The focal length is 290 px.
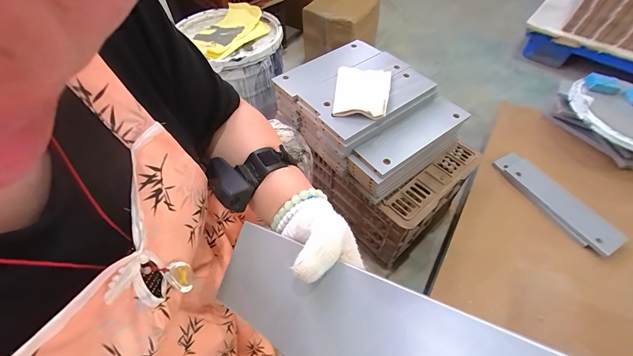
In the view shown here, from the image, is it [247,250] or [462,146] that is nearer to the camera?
[247,250]

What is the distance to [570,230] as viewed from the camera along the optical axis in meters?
0.67

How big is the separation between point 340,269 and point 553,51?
4.893 feet

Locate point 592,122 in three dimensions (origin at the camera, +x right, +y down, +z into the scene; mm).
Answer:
(712, -144, 745)

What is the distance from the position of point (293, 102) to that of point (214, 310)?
0.43 meters

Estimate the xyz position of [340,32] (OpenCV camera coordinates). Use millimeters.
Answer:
(93, -561, 1111)

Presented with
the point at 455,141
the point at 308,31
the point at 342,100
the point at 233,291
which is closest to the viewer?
the point at 233,291

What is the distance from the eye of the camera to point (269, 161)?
0.32 m

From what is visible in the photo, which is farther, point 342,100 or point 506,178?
point 506,178

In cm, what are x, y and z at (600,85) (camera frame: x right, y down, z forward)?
(76.8, -24.9, 78.1)

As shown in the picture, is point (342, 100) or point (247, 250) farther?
point (342, 100)

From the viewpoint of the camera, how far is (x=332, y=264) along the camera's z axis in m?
0.21

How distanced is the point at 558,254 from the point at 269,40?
2.721 feet

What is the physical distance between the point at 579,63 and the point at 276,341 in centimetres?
146.8

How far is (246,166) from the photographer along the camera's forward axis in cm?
32.7

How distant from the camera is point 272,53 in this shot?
2.405 ft

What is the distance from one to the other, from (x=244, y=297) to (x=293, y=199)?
0.339ft

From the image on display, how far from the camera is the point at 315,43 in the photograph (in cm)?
116.2

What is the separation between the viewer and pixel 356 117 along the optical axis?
563 millimetres

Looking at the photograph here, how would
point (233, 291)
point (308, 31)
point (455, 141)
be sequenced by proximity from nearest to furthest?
1. point (233, 291)
2. point (455, 141)
3. point (308, 31)

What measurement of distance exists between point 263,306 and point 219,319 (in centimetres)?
12.7

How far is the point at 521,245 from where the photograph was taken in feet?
2.04

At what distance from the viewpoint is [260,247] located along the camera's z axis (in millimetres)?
281
